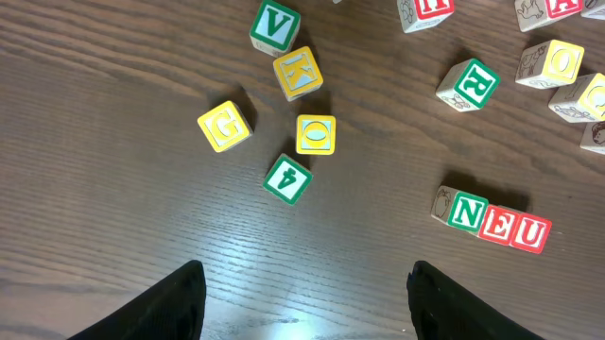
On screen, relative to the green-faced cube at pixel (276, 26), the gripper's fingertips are lower.
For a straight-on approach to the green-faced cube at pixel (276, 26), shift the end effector 20 millimetres left and 68 millimetres up.
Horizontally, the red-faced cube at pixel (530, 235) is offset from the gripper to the right.
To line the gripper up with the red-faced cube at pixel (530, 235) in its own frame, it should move 192 millimetres right and 91 millimetres down.
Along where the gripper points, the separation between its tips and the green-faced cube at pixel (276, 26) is 180 millimetres.
